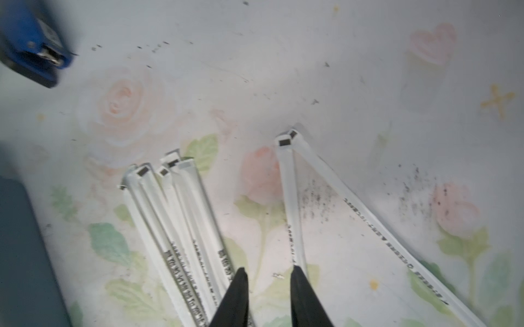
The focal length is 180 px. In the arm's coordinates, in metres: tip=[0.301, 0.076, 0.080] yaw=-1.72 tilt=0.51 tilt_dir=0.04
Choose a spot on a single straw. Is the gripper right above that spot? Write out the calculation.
Single straw: at (292, 212)
Going straight down, the gripper lands at: (272, 233)
Offset right in the picture: about 0.018 m
Offset up in the picture: about 0.018 m
Picture right, in the arm's axes = (cos(yaw), sin(yaw)) = (cos(-1.72), sin(-1.72)) = (-0.149, -0.989)
Picture up, in the arm's axes = (-sin(yaw), cos(yaw)) = (0.989, -0.149)
Move = offset right * picture right + offset up * picture up = 0.018 * (-0.149, -0.989) + 0.018 * (0.989, -0.149) = (0.015, -0.020) m
New position = tip + move = (0.301, 0.076) + (0.015, -0.020) = (0.316, 0.056) m
Distance to move = sqrt(0.015^2 + (-0.020)^2) = 0.025 m
Lined up (within 0.02 m)? 0.025 >= 0.02, so no
